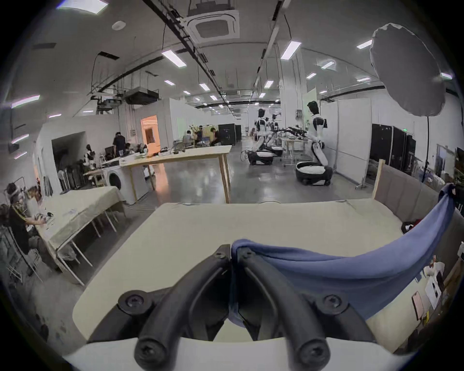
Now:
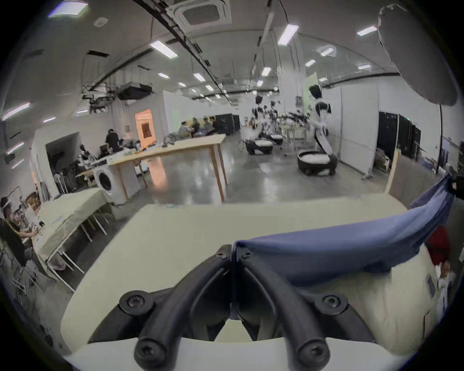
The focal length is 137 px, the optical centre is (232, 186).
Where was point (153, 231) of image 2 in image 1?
[178, 224]
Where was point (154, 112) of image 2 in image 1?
[160, 119]
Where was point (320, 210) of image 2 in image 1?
[311, 210]
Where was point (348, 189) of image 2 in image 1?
[340, 197]
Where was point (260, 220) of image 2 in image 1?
[264, 216]
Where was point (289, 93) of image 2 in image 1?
[290, 106]
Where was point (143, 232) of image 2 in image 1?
[167, 225]
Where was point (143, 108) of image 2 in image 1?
[149, 114]
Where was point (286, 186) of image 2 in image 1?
[284, 194]
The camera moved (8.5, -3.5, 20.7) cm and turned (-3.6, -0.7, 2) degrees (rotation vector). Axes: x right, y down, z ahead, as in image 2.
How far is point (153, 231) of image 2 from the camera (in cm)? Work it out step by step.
Same point in image 1: (178, 224)
Lens distortion: too large to triangulate
Estimated depth ~ 63.0 cm
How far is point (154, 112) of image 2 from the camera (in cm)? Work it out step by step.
Same point in image 1: (160, 119)
Lens distortion: too large to triangulate
Estimated depth ~ 520.4 cm
